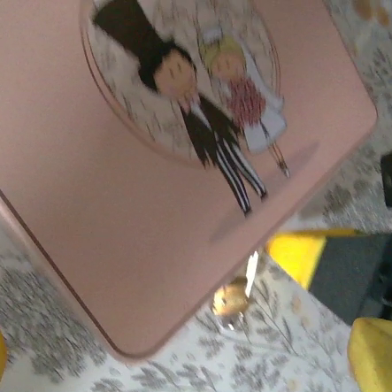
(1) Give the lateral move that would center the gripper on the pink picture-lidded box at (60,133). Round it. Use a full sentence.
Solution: Taken left-right from the claw, the pink picture-lidded box at (60,133) is located 5 cm to the left.
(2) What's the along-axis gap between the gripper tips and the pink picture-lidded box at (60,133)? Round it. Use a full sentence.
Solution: Ignoring sideways offset, the pink picture-lidded box at (60,133) is ahead of the fingertips along the gripper's pointing direction by 7 cm.
